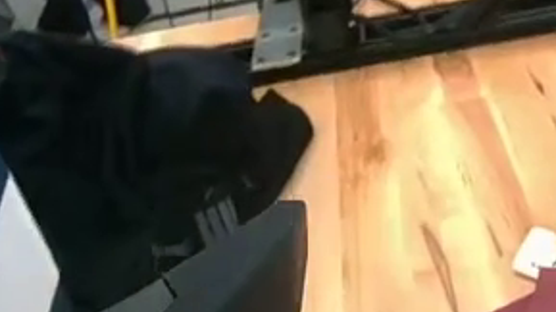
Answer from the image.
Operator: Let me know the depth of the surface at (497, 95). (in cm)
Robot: 53.0 centimetres
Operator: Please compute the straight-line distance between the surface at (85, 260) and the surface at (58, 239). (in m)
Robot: 0.022 metres
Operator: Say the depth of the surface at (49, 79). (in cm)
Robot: 38.8 centimetres
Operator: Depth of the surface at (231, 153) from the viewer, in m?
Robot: 0.452 metres
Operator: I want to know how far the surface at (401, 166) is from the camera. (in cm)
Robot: 49.0 centimetres
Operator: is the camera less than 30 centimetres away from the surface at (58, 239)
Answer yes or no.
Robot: no
